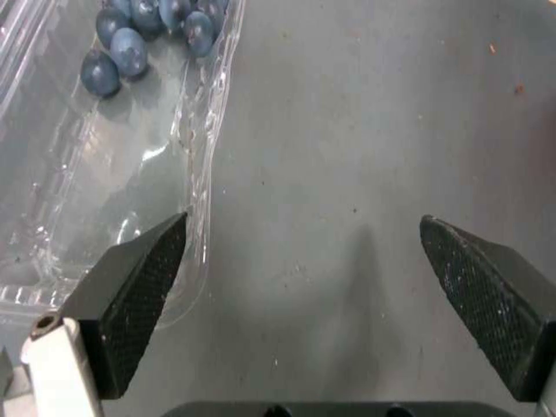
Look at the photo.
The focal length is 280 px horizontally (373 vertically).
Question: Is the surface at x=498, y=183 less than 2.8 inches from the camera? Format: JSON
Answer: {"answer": false}

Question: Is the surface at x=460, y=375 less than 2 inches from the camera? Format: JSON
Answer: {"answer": false}

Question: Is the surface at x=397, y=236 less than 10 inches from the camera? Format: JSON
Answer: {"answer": true}

